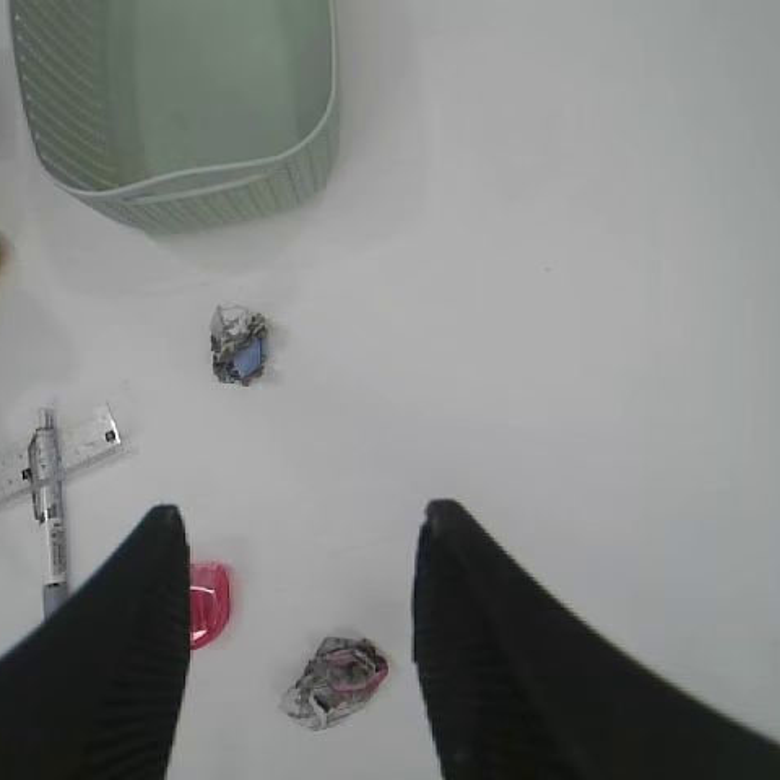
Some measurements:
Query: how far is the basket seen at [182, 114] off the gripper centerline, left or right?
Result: left: 59 millimeters
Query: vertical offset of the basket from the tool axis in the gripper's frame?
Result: up: 9 millimeters
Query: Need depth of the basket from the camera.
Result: 475 millimeters
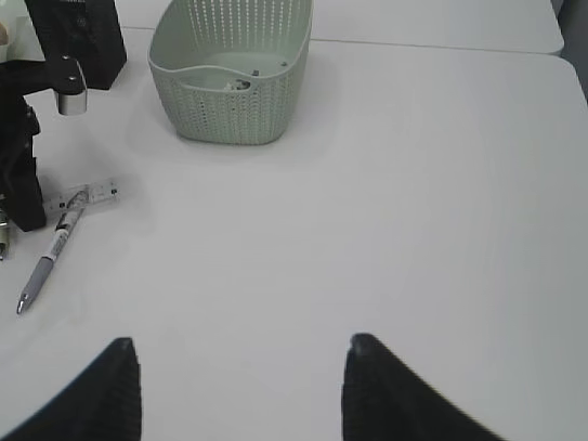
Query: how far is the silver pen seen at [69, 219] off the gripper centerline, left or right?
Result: left: 152 millimeters
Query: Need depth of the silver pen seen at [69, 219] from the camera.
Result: 502 millimeters
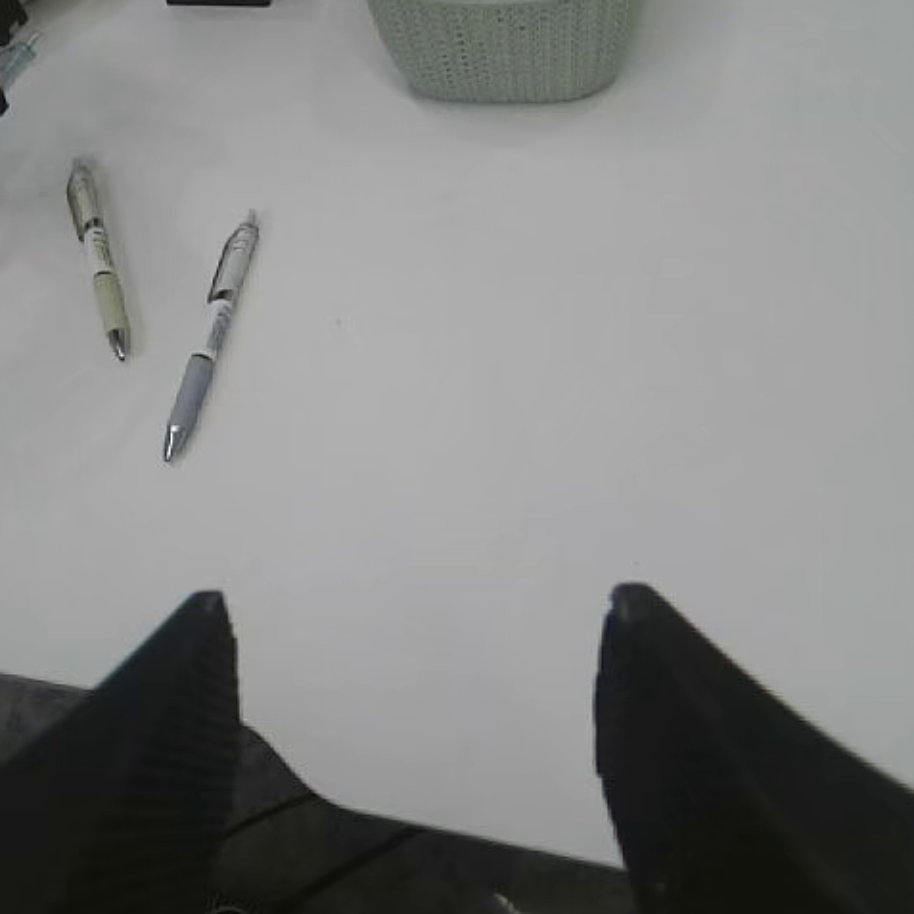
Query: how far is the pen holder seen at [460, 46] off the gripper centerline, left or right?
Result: right: 34 millimeters
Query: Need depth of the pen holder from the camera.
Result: 482 millimeters
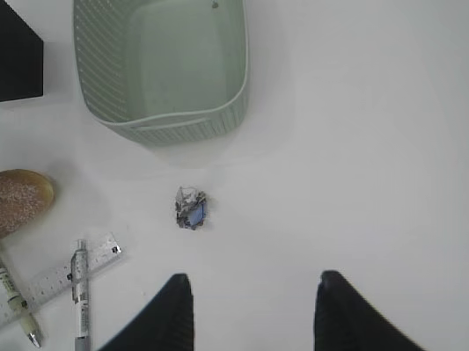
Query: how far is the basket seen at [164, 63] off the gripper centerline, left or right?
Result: left: 89 millimeters
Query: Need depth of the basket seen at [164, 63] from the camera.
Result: 486 millimeters
